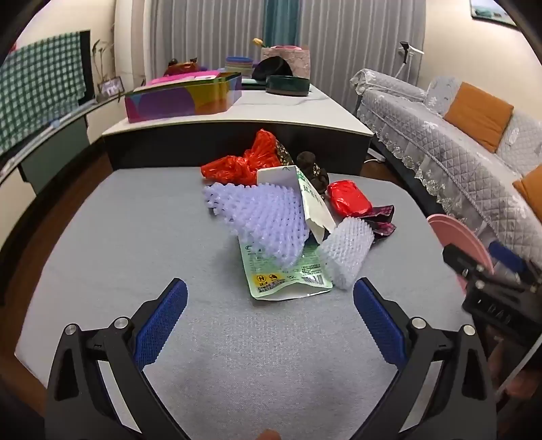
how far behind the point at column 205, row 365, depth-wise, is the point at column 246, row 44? 131 cm
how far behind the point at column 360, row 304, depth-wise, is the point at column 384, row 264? 16 cm
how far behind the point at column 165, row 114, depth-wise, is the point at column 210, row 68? 129 cm
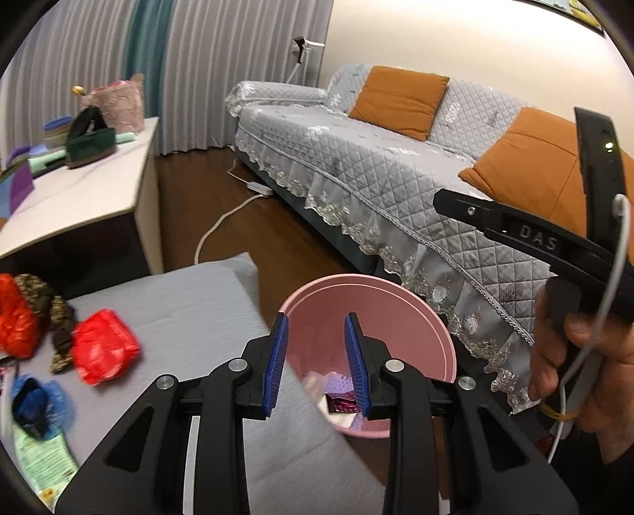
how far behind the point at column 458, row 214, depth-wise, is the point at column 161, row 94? 114 cm
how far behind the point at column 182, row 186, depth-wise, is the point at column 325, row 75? 56 cm
